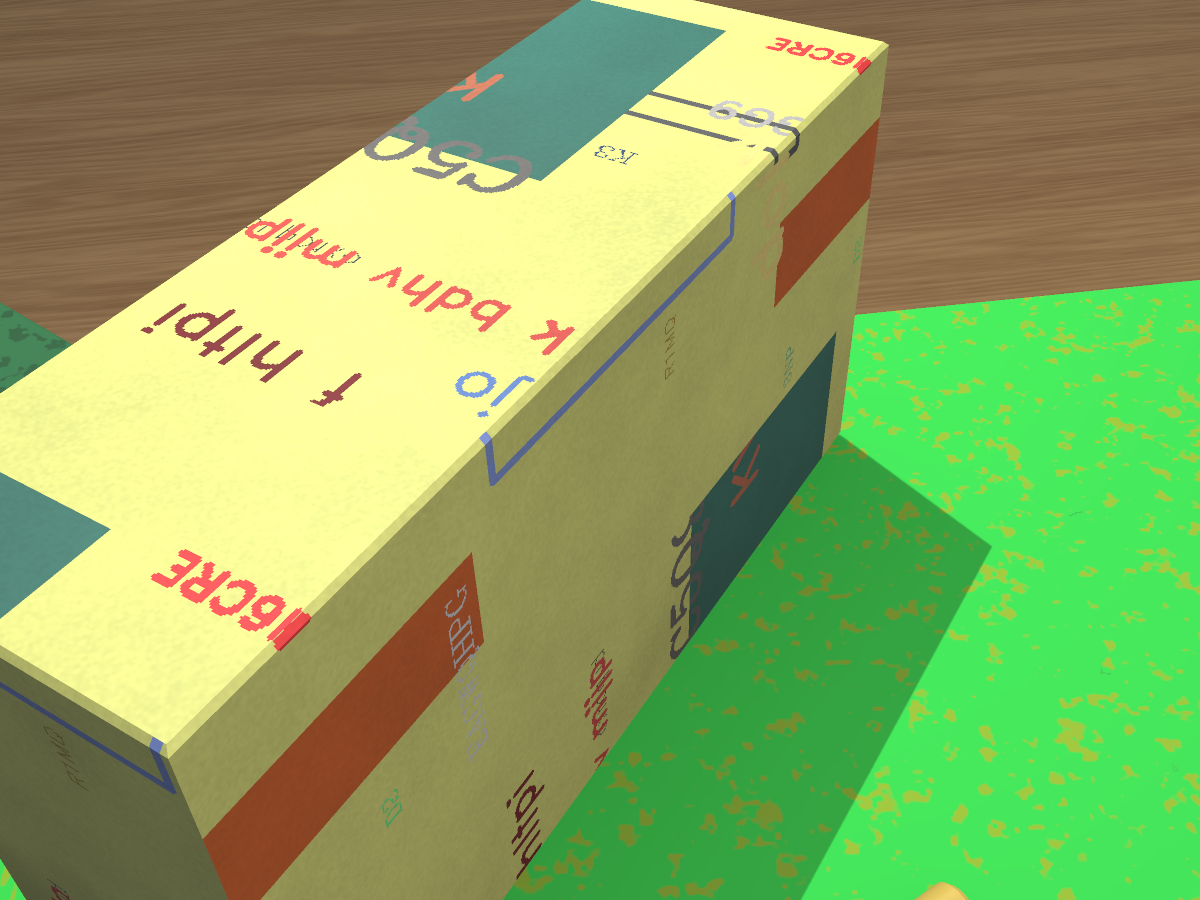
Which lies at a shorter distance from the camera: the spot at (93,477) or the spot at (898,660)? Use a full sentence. Of the spot at (898,660) and the spot at (93,477), the one nearer the lens is the spot at (93,477).
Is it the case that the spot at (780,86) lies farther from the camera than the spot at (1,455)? Yes
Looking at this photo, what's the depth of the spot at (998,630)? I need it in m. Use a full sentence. In camera coordinates, the spot at (998,630) has a depth of 0.251 m.
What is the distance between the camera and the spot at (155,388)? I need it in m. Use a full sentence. Seen from the camera, the spot at (155,388) lies at a depth of 0.164 m.
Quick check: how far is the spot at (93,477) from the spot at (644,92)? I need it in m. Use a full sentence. distance from the spot at (93,477) to the spot at (644,92) is roughly 0.115 m
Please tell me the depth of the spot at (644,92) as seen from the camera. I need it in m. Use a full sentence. The spot at (644,92) appears at a camera distance of 0.220 m.
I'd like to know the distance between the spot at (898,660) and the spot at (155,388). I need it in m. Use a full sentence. Measured in 3D, the distance from the spot at (898,660) to the spot at (155,388) is 0.148 m.
